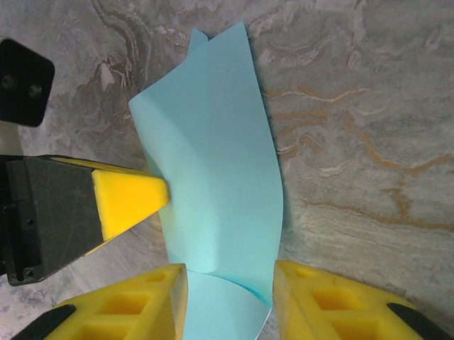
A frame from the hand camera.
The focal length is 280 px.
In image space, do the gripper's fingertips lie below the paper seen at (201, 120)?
Yep
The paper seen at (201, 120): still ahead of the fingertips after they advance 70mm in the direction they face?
Nope
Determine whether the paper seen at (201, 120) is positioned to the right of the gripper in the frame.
Nope
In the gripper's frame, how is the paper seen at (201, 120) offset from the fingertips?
Left by 13mm, up by 39mm and forward by 55mm
